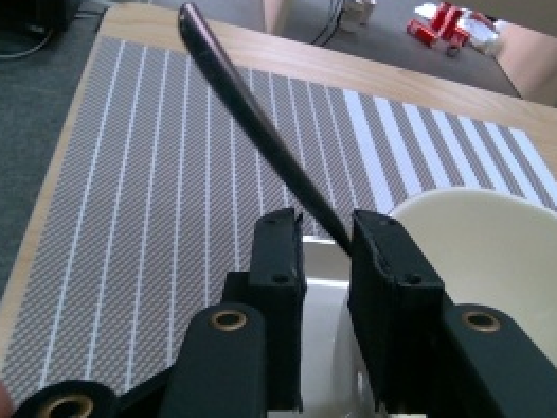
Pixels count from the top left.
What distance separates pixel (x=492, y=102) from the camera? [mm] Number only.
363
What distance separates pixel (x=208, y=96) from the camera? [mm] Number only.
261
What distance separates pixel (x=77, y=253) from the camera? [mm] Number only.
174
